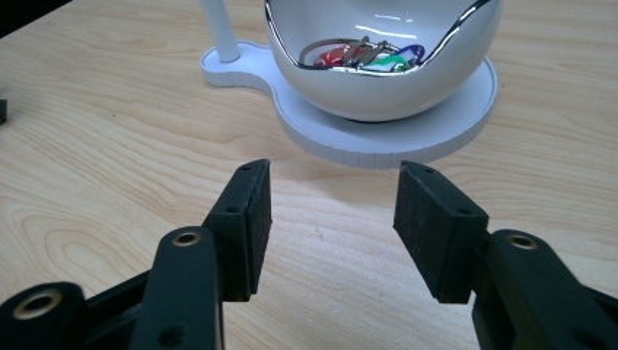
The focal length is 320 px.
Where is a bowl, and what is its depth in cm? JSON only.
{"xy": [404, 73], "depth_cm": 15.4}
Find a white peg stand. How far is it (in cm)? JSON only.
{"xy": [419, 137], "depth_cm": 20.1}
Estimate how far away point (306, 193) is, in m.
0.204
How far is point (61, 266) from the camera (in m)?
0.196
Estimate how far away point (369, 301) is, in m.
0.157
